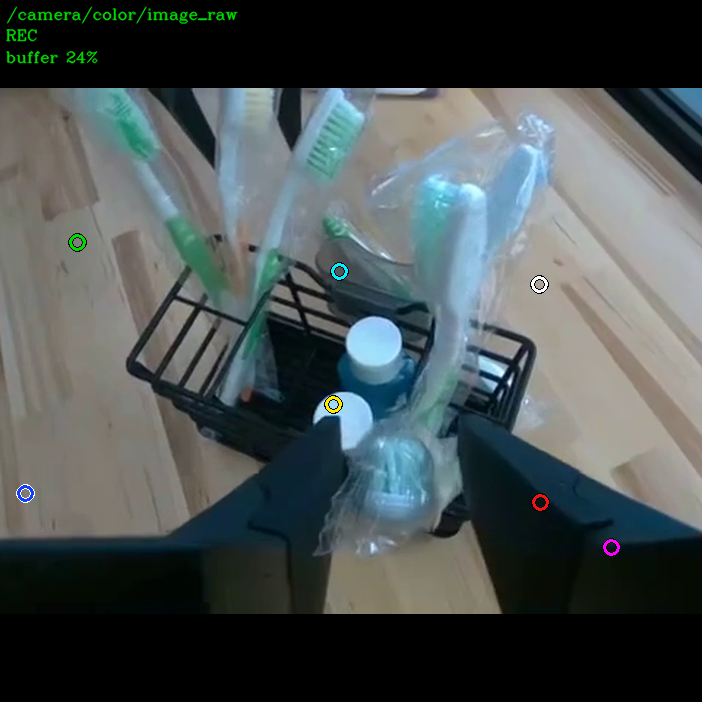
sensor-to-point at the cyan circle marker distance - 8.3 in
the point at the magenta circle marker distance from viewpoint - 2.0 in
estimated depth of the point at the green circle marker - 13.6 in
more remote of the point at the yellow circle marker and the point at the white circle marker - the point at the white circle marker
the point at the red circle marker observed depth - 2.6 in
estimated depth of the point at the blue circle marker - 10.8 in
